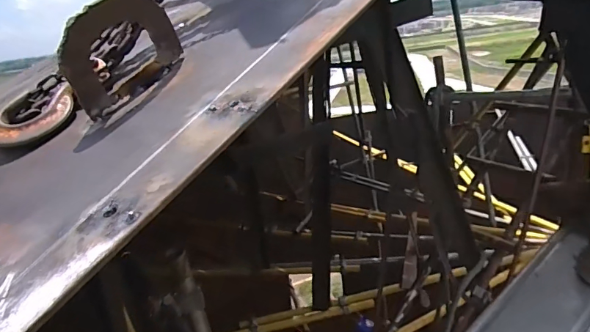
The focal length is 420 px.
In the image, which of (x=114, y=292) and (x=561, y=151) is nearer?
(x=114, y=292)

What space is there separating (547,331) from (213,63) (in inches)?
26.64

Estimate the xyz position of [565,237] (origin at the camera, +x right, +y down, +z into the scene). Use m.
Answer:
(0.564, 0.148, 0.919)

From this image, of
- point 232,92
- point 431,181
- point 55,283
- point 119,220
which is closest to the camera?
point 55,283

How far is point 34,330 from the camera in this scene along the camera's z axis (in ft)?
0.773

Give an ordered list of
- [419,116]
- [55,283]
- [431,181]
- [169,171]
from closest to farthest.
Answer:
[55,283]
[169,171]
[419,116]
[431,181]

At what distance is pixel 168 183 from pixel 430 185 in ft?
6.174

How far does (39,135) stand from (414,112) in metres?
1.410

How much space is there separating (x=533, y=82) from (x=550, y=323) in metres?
1.903

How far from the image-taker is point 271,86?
1.188 ft

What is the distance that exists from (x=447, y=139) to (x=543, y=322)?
1.616 metres

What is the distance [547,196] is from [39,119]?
1.541 m

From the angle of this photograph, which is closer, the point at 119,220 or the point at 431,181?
the point at 119,220

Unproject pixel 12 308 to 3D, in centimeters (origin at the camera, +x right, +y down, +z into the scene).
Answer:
(-17.3, 8.7, 25.3)

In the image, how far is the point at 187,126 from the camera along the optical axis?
36.4 centimetres

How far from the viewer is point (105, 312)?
1.714m

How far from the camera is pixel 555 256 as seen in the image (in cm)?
87.5

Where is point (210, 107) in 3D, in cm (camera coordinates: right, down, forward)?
(-7.7, -5.3, 37.7)

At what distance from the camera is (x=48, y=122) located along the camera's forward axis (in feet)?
1.558

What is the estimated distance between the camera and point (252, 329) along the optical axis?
248.3 centimetres

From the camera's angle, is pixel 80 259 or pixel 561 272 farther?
pixel 561 272

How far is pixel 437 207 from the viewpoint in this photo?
206.1cm

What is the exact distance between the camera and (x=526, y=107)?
7.672 ft
